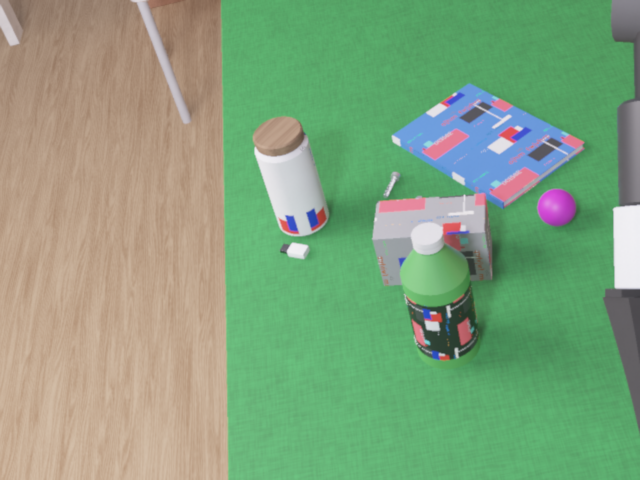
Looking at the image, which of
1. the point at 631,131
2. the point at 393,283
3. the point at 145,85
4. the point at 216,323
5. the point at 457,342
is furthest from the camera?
the point at 145,85

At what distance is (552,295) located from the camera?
109.3 cm

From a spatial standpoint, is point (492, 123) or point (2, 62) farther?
point (2, 62)

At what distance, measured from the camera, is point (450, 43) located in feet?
4.833

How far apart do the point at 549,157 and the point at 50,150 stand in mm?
2259

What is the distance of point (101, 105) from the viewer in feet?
10.860

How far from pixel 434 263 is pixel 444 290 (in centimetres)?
2.8

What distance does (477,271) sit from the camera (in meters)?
1.120

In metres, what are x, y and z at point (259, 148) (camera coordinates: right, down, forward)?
(-0.069, -0.104, 1.159)

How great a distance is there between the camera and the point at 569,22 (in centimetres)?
144.7

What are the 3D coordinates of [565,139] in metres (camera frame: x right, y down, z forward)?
(0.303, -0.124, 1.254)

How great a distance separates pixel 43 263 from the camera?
2799 mm

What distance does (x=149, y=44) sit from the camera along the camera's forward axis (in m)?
3.523

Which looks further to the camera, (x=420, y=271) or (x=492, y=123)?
(x=492, y=123)

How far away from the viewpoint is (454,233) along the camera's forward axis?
42.69 inches

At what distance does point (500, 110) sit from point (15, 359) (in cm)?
165.5

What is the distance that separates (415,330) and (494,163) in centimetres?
30.7
